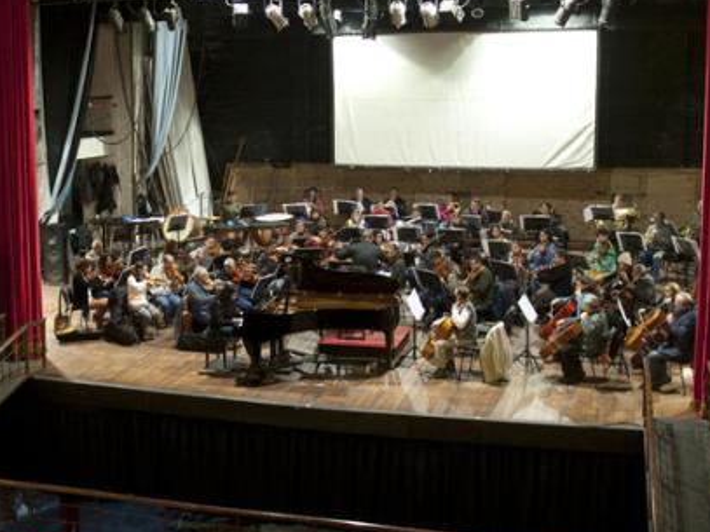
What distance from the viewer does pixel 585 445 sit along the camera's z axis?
12.1 m

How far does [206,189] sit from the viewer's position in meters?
22.6

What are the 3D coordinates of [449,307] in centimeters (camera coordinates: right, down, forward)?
(122, 54, 1524)

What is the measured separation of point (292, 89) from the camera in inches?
877

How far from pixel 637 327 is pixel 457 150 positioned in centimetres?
776

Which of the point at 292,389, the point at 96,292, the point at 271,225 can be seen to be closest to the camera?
the point at 292,389

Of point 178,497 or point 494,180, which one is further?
point 494,180

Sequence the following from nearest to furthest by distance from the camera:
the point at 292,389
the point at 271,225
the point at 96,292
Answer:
the point at 292,389 → the point at 96,292 → the point at 271,225

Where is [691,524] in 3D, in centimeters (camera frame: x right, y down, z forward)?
(297, 229, 1062)

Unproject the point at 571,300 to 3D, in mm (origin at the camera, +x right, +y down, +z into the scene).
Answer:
(2634, 418, 14385)

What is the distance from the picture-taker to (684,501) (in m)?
10.9

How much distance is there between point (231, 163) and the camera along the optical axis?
74.8ft

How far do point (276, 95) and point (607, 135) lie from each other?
21.0 feet

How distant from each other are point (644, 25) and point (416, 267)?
22.4ft

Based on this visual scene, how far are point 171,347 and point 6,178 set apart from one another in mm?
3397

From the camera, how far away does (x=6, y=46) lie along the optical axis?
15327 millimetres

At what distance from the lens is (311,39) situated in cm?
2197

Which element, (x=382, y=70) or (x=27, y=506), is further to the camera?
(x=382, y=70)

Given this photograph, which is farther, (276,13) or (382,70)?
(382,70)

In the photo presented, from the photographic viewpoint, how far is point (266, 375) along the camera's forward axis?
13.7 metres

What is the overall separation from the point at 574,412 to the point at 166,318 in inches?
237

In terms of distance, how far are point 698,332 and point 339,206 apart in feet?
25.7

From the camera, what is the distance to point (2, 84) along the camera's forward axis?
609 inches
